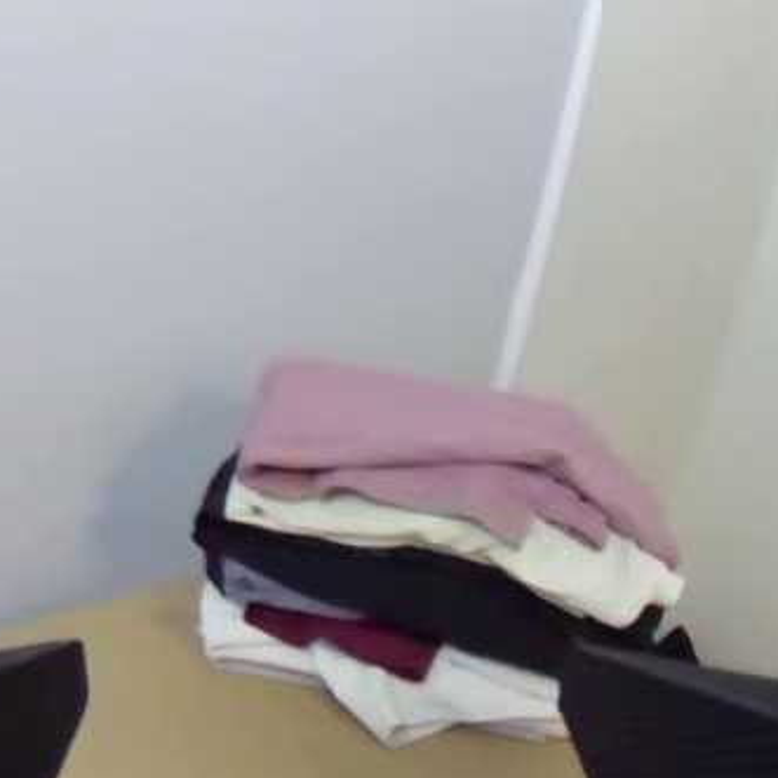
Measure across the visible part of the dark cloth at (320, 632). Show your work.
Actual size ≈ 13.8 cm
Edges: (244, 611), (430, 663)
Size in pixels = √((430 - 244)² + (663 - 611)²) = 193 px
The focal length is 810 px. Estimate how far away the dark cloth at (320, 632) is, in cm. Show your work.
Depth = focal length × actual size / size in pixels = 810 × 13.8 / 193 = 57.9 cm
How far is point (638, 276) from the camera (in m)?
1.210
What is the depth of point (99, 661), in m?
0.575
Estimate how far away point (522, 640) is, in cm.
54.5
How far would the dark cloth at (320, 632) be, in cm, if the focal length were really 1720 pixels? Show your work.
Depth = focal length × actual size / size in pixels = 1720 × 13.8 / 193 = 123.0 cm
